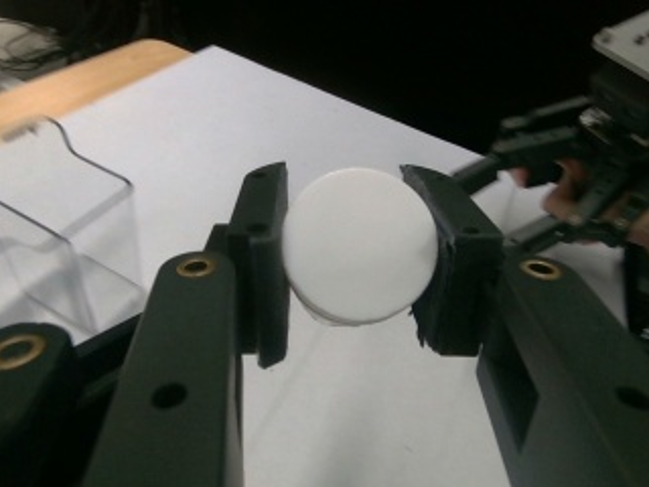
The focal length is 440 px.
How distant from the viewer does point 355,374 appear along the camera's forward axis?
264 mm

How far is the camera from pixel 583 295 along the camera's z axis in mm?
73

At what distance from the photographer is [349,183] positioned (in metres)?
0.095

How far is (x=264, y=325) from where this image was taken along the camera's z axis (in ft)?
0.289

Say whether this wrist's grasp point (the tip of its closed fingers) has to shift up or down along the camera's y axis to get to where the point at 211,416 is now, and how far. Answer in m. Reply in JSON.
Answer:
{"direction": "down", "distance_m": 0.024}

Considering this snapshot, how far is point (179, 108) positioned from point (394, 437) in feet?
1.169

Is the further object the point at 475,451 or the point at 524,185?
the point at 524,185

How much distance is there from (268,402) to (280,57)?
0.837 meters

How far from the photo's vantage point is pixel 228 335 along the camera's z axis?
0.062m

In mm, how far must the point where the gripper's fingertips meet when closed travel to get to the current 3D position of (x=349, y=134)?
373

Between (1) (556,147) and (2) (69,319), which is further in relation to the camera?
(1) (556,147)

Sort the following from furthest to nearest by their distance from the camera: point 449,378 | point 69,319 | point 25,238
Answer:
1. point 449,378
2. point 69,319
3. point 25,238

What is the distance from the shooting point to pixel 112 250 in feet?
0.766

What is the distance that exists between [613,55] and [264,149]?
0.898ft

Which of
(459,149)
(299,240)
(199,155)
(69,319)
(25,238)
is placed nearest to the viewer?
(299,240)

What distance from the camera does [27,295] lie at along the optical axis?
19.5 centimetres

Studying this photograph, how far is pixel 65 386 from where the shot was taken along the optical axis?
60 mm

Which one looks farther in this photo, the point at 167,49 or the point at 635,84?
the point at 167,49

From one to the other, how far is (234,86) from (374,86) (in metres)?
0.437

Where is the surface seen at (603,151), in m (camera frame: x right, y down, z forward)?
(0.170, -0.056, 0.270)

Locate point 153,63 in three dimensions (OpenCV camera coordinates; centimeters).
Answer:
(-21.0, -22.0, 53.2)

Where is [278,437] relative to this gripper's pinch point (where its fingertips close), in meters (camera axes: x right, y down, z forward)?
(-0.026, 0.106, 0.121)

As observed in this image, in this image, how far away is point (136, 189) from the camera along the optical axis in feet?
1.105

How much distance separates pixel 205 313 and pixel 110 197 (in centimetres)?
17.9

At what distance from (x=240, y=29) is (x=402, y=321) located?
0.866m

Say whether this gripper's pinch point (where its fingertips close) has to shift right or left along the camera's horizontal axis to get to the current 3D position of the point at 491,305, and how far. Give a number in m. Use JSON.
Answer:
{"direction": "right", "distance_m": 0.029}

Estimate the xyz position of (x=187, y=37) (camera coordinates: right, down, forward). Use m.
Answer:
(-0.340, -0.510, 1.078)
